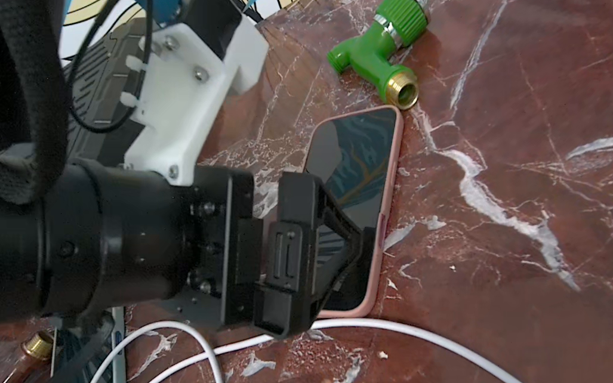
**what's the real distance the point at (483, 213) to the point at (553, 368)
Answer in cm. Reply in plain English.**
Measured in 3D, the distance from the point at (483, 213) to the point at (553, 368) is 8.7cm.

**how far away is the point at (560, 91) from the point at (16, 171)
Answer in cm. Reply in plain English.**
Between the point at (16, 171) and the point at (560, 91), the distance is 27.7cm.

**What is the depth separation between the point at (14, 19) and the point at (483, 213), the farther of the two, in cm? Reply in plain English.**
In this image, the point at (483, 213) is behind the point at (14, 19) by roughly 12.2cm.

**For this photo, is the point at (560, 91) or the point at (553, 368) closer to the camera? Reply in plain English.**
Of the point at (560, 91) and the point at (553, 368), the shallower in depth is the point at (553, 368).

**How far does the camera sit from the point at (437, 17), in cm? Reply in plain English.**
The point at (437, 17) lies at roughly 34.7cm from the camera.

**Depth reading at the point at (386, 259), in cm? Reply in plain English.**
In camera coordinates, the point at (386, 259) has a depth of 24.4cm.

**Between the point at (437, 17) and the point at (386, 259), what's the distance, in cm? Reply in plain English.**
Straight-line distance, the point at (437, 17) to the point at (386, 259): 20.9cm.

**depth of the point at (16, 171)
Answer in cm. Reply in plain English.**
The depth of the point at (16, 171) is 13.3cm.

